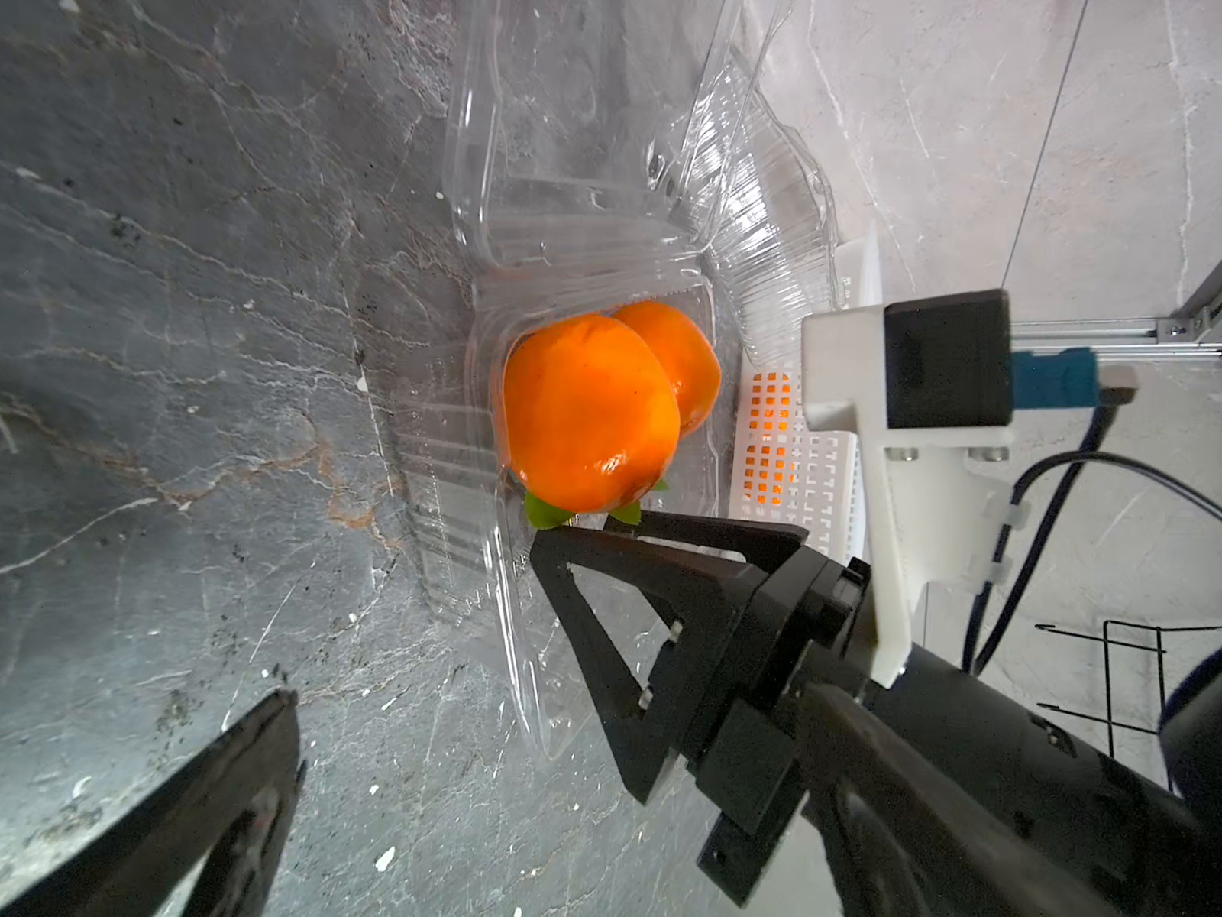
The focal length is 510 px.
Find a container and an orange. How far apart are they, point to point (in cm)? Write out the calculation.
Container: pixel (564, 125), depth ≈ 23.5 cm
Orange: pixel (589, 393), depth ≈ 16.5 cm
Offset in the image plane ≈ 12.1 cm
Depth offset = 23.5 − 16.5 = 7.0 cm
Total distance = √(offset in the image plane² + depth offset²) = √(12.1² + 7.0²) = 14.0 cm
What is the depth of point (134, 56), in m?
0.107
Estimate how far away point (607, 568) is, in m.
0.165
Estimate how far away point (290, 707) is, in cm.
9.3
